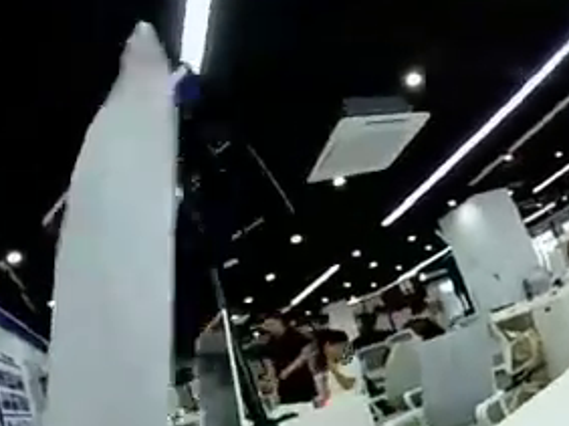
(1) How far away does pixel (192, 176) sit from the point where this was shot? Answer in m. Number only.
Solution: 0.82
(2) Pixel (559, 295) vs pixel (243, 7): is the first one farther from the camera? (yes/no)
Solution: Yes
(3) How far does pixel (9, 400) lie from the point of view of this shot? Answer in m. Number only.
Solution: 2.96
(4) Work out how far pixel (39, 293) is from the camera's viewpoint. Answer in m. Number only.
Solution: 4.53
